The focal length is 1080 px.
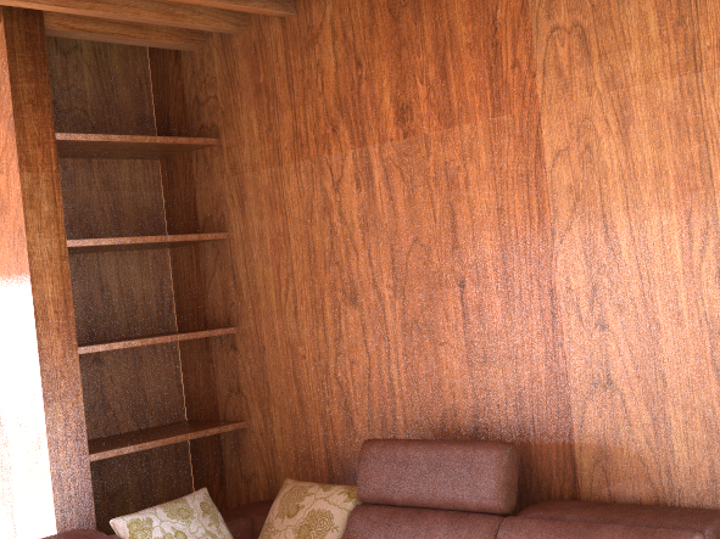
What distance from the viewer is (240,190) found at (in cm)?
433

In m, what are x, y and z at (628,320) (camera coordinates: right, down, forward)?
(0.78, 0.15, 3.09)

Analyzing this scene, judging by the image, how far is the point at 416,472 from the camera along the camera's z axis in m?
3.41

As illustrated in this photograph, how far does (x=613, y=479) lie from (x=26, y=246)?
6.94ft

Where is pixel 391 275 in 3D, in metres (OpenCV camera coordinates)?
(0.11, 0.02, 3.76)

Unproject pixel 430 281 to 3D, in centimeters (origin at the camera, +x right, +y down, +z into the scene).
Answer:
(24, 4, 363)

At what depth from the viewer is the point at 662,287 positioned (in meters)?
3.00

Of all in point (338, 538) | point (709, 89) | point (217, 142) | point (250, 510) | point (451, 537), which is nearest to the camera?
point (709, 89)

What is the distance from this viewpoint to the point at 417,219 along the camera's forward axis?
12.0 feet

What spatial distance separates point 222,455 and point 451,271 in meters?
1.50

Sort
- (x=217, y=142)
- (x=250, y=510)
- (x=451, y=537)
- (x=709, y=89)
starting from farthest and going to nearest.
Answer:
1. (x=217, y=142)
2. (x=250, y=510)
3. (x=451, y=537)
4. (x=709, y=89)

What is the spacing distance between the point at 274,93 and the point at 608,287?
1628 mm

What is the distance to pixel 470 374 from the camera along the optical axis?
353cm

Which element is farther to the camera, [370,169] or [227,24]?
[227,24]

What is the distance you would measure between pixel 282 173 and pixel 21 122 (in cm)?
92

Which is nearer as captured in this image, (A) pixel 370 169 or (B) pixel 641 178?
(B) pixel 641 178

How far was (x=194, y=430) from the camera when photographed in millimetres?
4284

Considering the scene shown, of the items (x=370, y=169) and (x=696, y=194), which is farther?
(x=370, y=169)

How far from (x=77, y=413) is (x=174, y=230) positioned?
1.04m

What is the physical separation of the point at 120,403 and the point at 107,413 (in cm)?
6

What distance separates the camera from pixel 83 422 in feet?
12.8

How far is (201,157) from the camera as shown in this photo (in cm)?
449

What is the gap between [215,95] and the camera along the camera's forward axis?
173 inches
